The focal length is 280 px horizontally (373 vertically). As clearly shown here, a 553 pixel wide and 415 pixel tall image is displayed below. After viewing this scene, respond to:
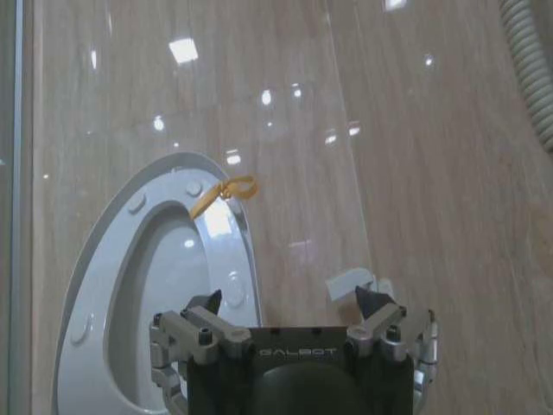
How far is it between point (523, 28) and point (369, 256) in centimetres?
67.7

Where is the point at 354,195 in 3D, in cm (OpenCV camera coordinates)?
(23.7, -4.0, 87.9)

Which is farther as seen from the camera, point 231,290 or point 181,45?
point 181,45

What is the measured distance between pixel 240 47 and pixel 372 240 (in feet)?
2.185

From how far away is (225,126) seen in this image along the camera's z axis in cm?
94.8

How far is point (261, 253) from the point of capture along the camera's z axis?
34.36 inches

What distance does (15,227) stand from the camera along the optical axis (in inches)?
33.86

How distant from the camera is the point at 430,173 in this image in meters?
0.397

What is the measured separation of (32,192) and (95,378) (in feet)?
2.359

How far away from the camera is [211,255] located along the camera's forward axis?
21.40 inches

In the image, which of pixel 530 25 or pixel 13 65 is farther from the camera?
pixel 13 65

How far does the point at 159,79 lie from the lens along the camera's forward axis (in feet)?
3.219

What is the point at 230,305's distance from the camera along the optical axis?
493 millimetres

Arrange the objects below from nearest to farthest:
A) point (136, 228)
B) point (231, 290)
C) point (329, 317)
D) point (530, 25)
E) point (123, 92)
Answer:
point (530, 25) < point (231, 290) < point (136, 228) < point (329, 317) < point (123, 92)

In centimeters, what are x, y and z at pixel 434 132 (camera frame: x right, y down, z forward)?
(20.7, -8.0, 37.3)

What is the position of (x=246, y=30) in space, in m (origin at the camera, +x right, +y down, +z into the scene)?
(-0.116, -0.484, 0.992)

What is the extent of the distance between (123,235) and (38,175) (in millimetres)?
597

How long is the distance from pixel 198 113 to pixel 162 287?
521 millimetres

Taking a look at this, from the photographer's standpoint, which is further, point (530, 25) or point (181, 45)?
point (181, 45)

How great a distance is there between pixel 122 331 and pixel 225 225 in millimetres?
266

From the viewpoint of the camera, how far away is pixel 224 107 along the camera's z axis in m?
0.958

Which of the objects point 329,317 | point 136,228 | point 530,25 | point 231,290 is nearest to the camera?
point 530,25

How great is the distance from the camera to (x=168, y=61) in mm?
988
